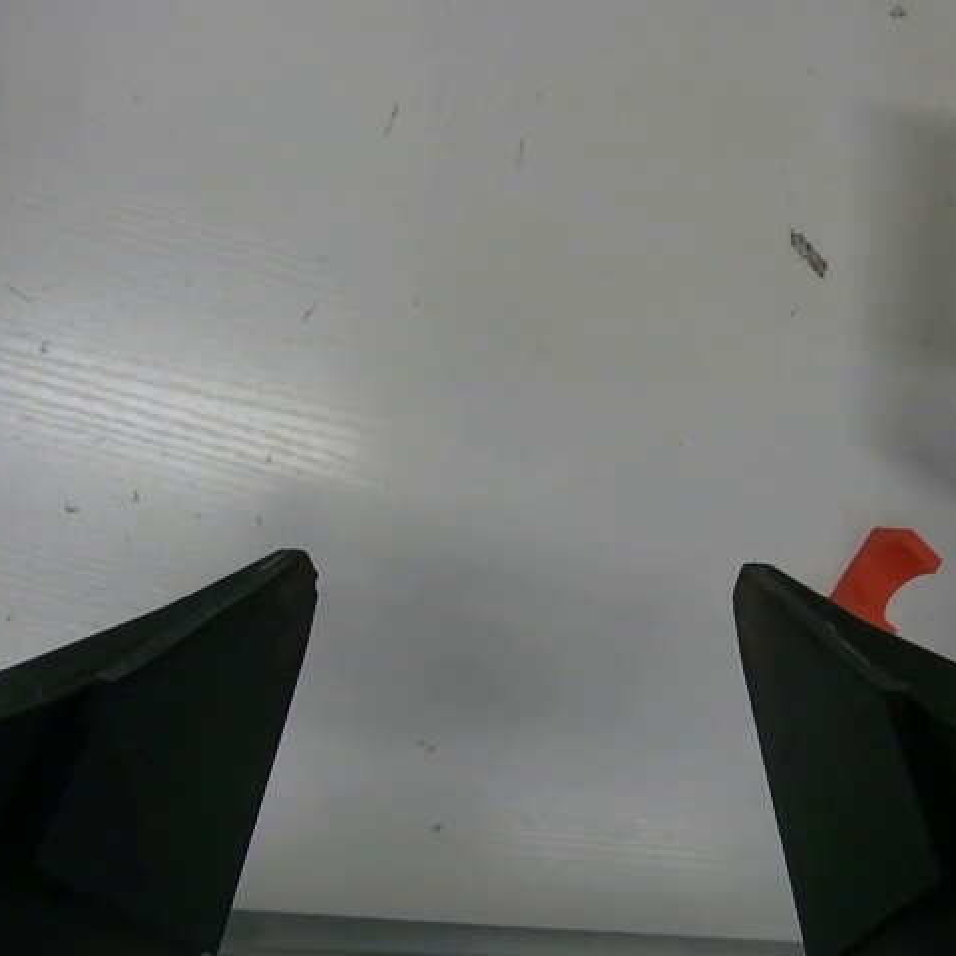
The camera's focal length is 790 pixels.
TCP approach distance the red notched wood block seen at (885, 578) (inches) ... 6
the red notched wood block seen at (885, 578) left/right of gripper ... right
